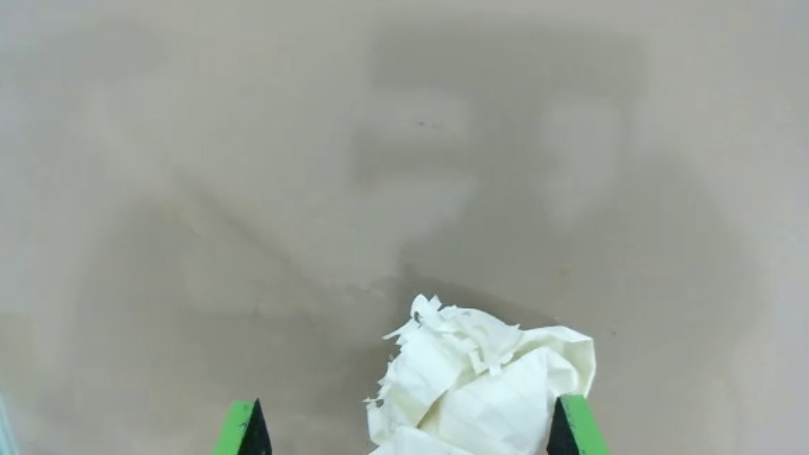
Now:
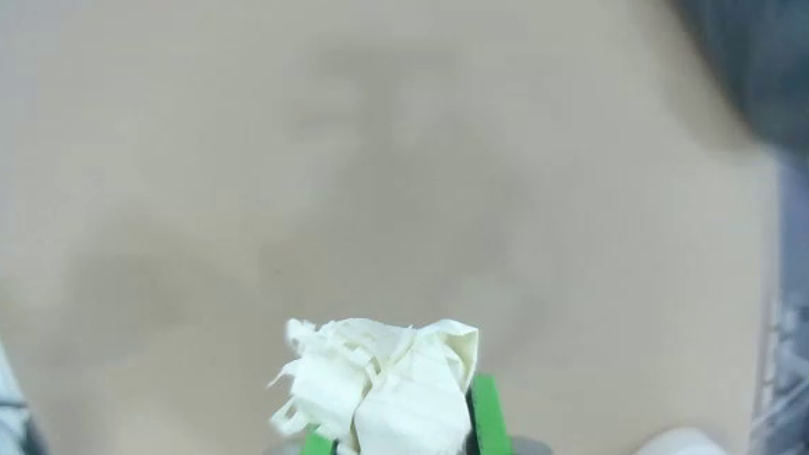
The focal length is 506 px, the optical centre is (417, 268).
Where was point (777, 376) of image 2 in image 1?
out of view
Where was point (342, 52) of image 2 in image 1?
[721, 227]
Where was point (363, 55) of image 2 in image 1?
[747, 245]
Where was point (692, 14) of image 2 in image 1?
out of view
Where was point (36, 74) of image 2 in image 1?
[136, 23]
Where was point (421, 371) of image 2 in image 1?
moved
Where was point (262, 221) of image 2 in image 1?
hidden
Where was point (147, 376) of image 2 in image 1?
out of view
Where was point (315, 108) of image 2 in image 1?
[643, 305]
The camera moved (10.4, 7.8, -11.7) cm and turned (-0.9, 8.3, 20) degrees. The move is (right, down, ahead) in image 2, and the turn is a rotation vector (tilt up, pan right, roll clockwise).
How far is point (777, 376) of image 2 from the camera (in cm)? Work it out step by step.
In image 1: out of view, so can't triangulate
Estimated depth ≈ 37.6 cm
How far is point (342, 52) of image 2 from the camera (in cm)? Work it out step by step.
In image 1: (721, 227)
Lens distortion: too large to triangulate
Estimated depth ≈ 26.2 cm
